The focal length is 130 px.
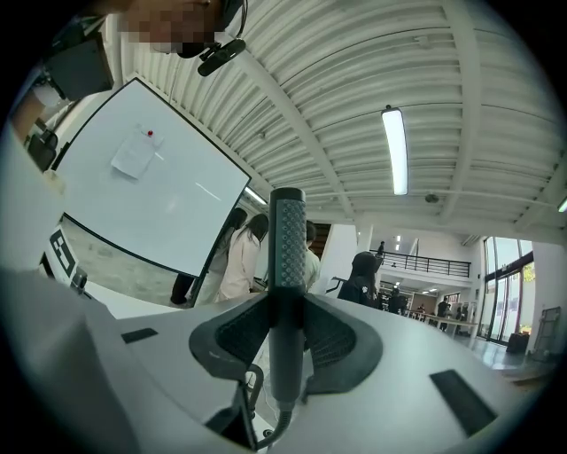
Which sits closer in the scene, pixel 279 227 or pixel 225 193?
pixel 279 227

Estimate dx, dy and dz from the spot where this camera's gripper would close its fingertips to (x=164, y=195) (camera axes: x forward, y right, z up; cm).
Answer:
(49.6, -70.8, 25.0)

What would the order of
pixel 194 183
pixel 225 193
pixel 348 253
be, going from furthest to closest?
pixel 348 253
pixel 225 193
pixel 194 183

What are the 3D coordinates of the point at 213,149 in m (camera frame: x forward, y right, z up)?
(0.780, -0.516, 0.559)

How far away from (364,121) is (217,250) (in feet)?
7.16

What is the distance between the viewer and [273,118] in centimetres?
153.4

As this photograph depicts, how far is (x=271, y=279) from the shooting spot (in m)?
0.10

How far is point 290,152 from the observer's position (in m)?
2.04

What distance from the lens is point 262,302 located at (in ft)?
0.30

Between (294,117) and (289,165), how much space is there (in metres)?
1.04

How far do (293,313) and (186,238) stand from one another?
91.3 centimetres

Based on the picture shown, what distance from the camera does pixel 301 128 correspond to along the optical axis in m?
1.43

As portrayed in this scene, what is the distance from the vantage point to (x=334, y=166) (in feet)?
6.45

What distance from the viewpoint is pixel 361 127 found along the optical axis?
121.2 cm

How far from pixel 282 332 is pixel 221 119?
278.8cm

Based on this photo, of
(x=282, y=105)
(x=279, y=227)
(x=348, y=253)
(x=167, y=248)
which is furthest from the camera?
(x=348, y=253)

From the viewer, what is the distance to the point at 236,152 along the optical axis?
245.8 cm

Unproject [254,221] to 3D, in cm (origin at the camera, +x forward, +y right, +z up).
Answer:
(126.4, -31.1, 7.8)

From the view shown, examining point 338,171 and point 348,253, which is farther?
point 348,253

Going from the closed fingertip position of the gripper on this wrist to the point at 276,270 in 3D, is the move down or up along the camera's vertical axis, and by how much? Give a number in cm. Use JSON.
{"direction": "up", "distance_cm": 2.3}

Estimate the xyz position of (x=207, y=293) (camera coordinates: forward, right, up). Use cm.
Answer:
(125.1, -86.7, -70.9)

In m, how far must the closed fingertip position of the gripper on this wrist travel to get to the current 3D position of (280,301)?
0.01

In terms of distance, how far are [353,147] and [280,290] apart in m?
2.04

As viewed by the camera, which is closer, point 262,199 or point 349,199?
point 349,199

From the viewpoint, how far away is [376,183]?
1.87m

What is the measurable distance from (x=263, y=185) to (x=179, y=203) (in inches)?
101.76

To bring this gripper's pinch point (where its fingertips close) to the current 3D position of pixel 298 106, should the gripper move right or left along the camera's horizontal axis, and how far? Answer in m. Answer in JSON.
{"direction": "right", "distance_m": 0.143}
